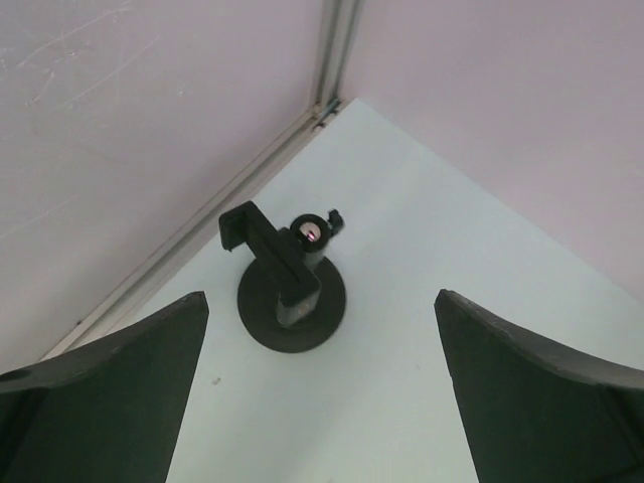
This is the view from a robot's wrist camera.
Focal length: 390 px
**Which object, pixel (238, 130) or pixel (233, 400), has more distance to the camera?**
pixel (238, 130)

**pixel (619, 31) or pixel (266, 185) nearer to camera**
pixel (619, 31)

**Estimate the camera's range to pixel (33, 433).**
around 0.06 metres

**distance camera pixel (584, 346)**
around 0.44 metres

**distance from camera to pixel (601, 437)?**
around 0.06 metres

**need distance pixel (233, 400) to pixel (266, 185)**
around 0.23 metres

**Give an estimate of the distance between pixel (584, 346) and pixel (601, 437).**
around 0.46 metres

